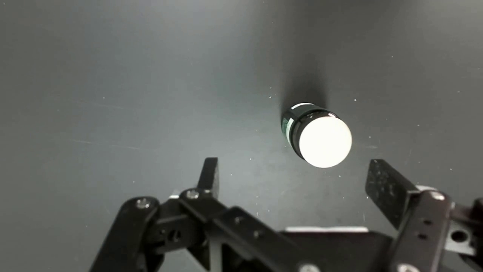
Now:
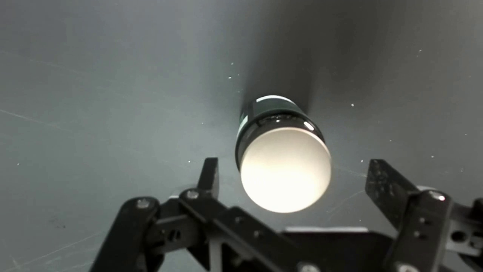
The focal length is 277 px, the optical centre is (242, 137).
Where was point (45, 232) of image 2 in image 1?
hidden
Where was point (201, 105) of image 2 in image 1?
[254, 119]
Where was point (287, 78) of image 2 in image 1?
[308, 90]
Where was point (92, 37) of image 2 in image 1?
[177, 87]
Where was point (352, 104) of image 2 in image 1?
[355, 99]
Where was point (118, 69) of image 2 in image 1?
[196, 104]
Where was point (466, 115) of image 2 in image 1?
[435, 92]
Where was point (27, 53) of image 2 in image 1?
[136, 105]
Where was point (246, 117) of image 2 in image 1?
[290, 119]
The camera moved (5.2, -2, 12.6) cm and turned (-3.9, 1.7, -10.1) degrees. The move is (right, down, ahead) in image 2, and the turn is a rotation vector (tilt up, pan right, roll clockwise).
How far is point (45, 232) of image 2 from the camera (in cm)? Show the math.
In image 1: hidden, so can't triangulate
Depth ≈ 31.8 cm
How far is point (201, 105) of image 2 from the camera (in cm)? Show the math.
In image 1: (254, 119)
Lens distortion: small
Corrected for the turn = (254, 119) rotated by (3.9, -1.7, 10.1) degrees = (251, 102)
Parallax in x = 251 - 201 = 50 px
Pixels from centre = 251 - 242 = 9 px
Depth = (focal length * move right - pixels from centre * move ahead) / parallax = (277 * 5.2 - 9 * 12.6) / 50 = (1440.4 - 113.4) / 50 = 1327 / 50 = 26.5 cm
